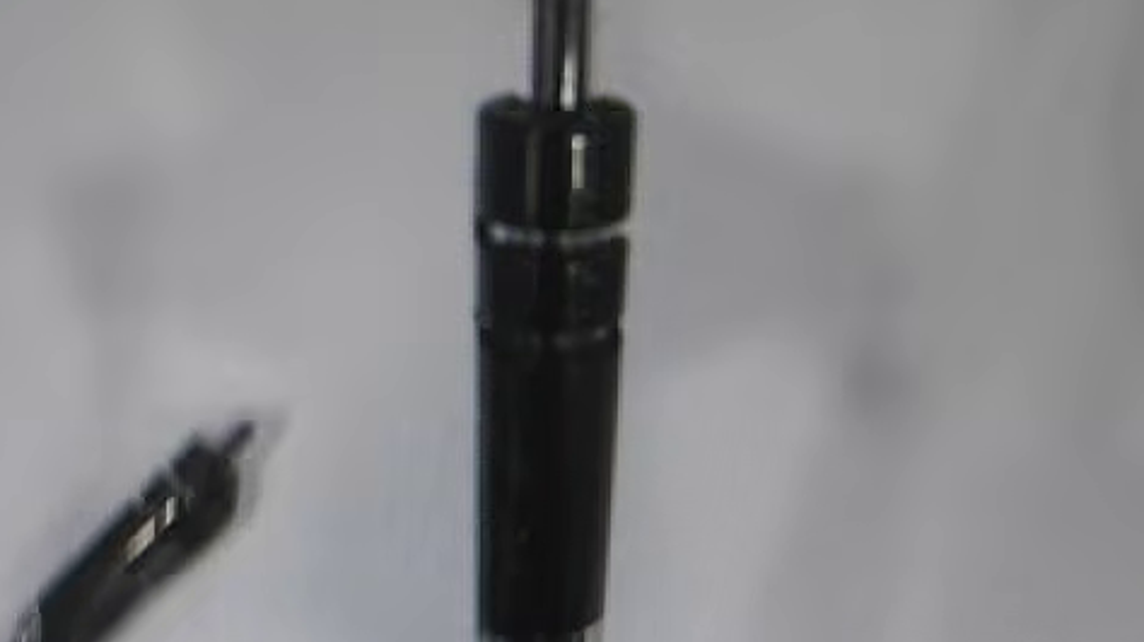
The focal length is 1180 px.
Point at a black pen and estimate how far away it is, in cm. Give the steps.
Position in the image: (544, 389)
Edges: (476, 535), (609, 535)
Size in pixels = 609 − 476 = 133 px
Real size ≈ 1.1 cm
Depth = focal length × real size / size in pixels = 1180 × 1.1 / 133 = 9.8 cm
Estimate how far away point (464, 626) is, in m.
0.227
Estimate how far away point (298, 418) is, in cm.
22.4
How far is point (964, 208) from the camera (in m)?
0.217
